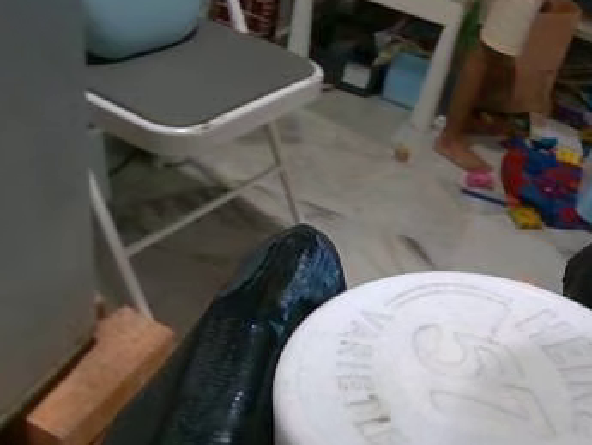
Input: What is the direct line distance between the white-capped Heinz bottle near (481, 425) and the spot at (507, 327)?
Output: 1.3 cm
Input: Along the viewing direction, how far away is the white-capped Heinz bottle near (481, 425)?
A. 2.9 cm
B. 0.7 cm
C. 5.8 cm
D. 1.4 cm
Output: C
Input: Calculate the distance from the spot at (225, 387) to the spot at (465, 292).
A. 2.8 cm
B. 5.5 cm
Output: A
